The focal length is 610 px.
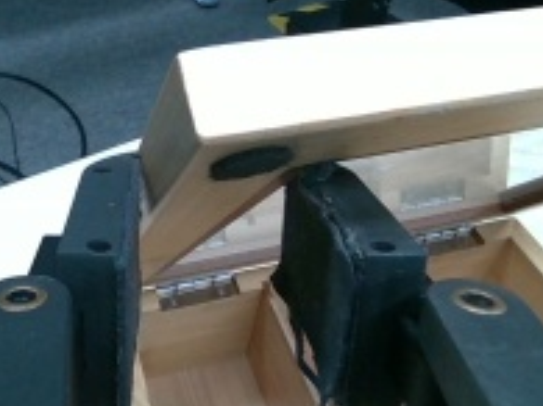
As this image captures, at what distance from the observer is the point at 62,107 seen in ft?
4.972

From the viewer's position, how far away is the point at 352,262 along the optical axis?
0.080m

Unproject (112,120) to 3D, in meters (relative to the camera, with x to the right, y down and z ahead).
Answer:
(-0.407, -0.211, 1.501)

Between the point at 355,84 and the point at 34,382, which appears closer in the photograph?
the point at 34,382

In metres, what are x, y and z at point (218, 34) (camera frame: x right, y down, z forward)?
(-0.168, -0.526, 1.866)

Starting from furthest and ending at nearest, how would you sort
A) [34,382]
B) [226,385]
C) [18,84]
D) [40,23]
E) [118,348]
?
[40,23], [18,84], [226,385], [118,348], [34,382]

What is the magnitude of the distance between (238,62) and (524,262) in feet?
0.968

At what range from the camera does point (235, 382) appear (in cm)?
34.2

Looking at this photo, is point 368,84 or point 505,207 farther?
point 505,207

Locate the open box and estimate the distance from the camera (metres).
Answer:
(226,396), 0.335 metres

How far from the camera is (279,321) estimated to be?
0.308 metres

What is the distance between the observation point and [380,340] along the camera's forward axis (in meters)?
0.083

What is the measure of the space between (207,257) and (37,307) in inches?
9.74

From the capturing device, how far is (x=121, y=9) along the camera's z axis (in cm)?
190.7

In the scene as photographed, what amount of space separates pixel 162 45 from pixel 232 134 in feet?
5.897

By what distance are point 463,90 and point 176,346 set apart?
26.5cm

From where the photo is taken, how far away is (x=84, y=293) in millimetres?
75

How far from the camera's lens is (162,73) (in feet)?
5.517
